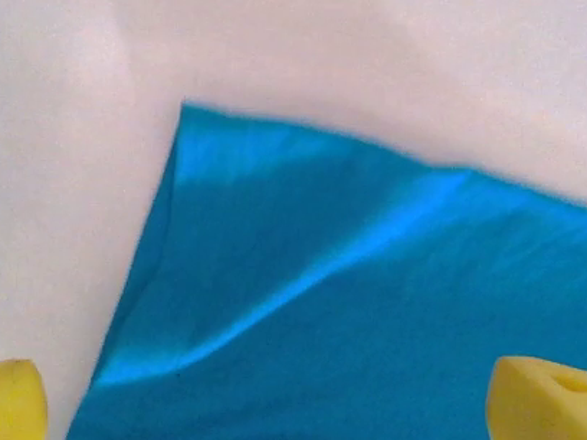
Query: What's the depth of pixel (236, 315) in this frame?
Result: Pixel (236, 315) sits 18.4 centimeters from the camera.
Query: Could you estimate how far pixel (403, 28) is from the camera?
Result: Measured from the camera, pixel (403, 28) is 17.8 centimeters away.
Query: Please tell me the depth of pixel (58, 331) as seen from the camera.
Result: The distance from the camera to pixel (58, 331) is 18.4 centimeters.
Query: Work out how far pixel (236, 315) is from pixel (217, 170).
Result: distance from pixel (236, 315) to pixel (217, 170) is roughly 4.7 centimeters
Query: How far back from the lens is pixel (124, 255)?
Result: Pixel (124, 255) sits 18.2 centimeters from the camera.
